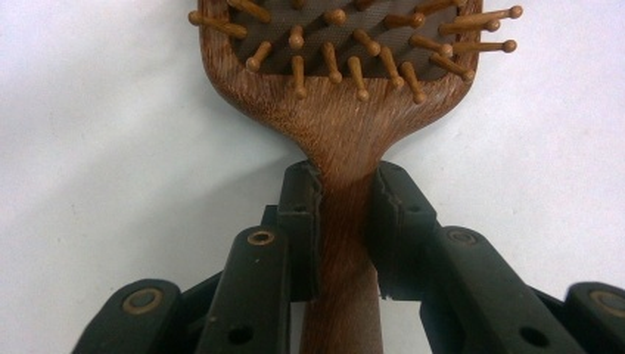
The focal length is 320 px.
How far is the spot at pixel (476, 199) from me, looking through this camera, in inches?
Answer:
4 inches.
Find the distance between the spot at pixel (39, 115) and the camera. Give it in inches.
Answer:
I'd estimate 4 inches.
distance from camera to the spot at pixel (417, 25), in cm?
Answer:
Around 7 centimetres.
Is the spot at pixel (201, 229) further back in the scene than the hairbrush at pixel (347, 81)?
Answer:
yes
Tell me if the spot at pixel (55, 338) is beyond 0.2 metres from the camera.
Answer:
no
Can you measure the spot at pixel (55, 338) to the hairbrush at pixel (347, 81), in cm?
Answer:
About 12 centimetres, straight-line.
